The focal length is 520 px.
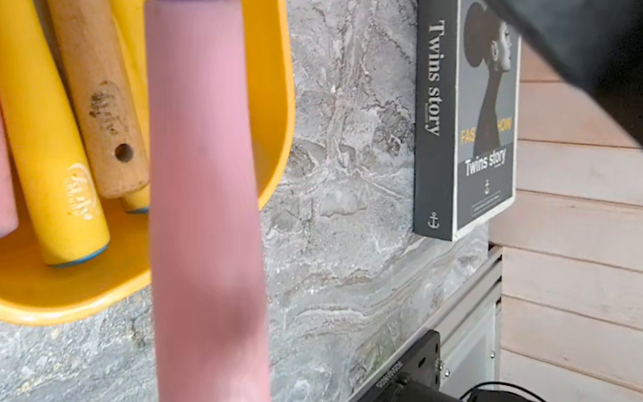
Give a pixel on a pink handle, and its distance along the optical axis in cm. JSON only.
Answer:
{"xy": [204, 228], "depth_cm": 8.5}

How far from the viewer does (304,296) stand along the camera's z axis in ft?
1.276

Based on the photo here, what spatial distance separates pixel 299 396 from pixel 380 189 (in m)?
0.167

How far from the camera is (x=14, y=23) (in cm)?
16.4

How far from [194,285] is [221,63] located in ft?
0.115

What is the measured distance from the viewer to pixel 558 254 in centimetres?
71.2

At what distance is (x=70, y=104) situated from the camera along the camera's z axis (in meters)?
0.185

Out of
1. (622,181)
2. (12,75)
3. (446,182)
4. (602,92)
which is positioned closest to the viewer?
(602,92)

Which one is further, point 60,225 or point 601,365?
point 601,365

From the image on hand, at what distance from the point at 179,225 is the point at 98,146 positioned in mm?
118

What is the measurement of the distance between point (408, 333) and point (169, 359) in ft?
1.535

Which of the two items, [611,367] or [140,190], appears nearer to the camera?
[140,190]

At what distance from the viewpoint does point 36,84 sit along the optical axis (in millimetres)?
170

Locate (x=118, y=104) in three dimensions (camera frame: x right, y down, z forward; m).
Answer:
(-0.075, -0.034, 0.183)

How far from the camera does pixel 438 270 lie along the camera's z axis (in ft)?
1.902

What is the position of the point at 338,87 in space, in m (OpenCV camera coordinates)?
(0.011, -0.080, 0.386)

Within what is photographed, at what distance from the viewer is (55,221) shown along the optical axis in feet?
0.587

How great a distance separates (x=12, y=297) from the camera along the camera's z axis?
6.18 inches
